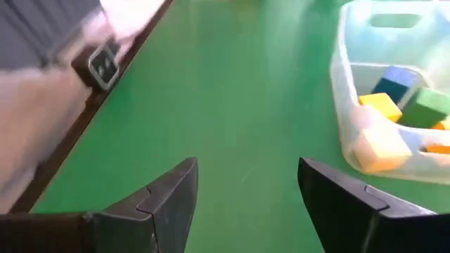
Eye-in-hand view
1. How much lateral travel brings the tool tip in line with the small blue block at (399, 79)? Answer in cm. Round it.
right: 17cm
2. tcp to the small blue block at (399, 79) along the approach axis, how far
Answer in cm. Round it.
15cm
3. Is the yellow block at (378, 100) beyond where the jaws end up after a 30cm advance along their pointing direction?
no
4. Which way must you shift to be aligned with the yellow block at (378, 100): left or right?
right
